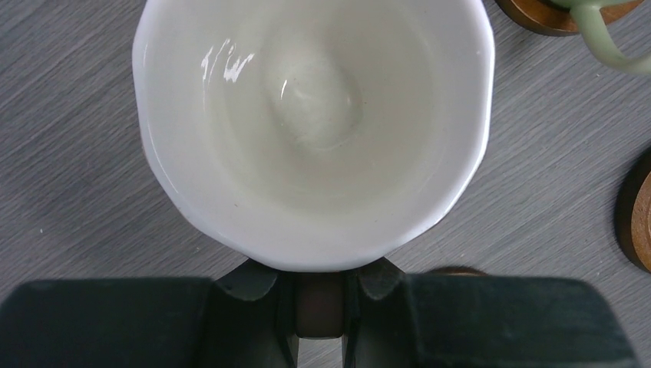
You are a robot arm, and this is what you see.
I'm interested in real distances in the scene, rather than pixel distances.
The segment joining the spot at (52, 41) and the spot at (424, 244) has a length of 26 centimetres.
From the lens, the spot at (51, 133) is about 20 centimetres away.
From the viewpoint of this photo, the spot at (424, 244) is 23 centimetres away.
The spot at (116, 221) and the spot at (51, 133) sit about 7 centimetres from each other.
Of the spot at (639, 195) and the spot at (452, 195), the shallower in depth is the spot at (452, 195).
